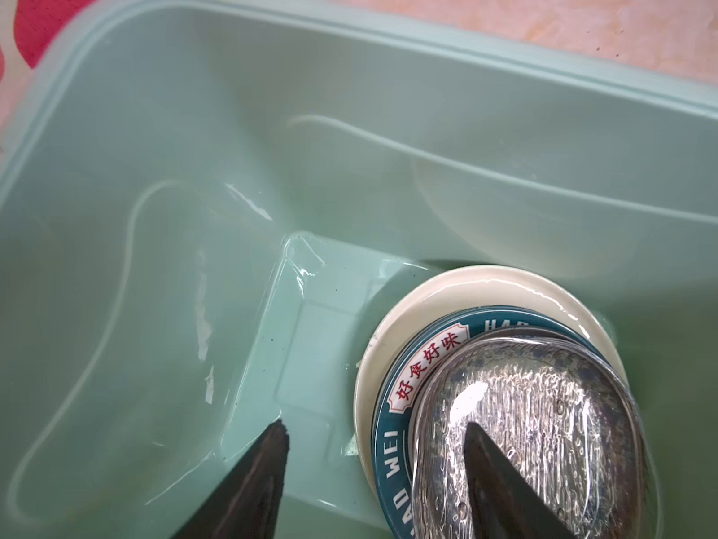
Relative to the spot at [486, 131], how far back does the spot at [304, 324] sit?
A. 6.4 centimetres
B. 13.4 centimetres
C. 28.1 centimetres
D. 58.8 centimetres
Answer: B
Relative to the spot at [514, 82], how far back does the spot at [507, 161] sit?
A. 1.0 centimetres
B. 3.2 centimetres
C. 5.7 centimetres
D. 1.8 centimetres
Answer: B
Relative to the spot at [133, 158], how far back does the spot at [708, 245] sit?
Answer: 2.3 centimetres.
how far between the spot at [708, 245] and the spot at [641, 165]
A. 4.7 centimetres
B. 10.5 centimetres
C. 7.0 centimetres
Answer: C
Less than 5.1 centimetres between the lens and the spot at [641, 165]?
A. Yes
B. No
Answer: B
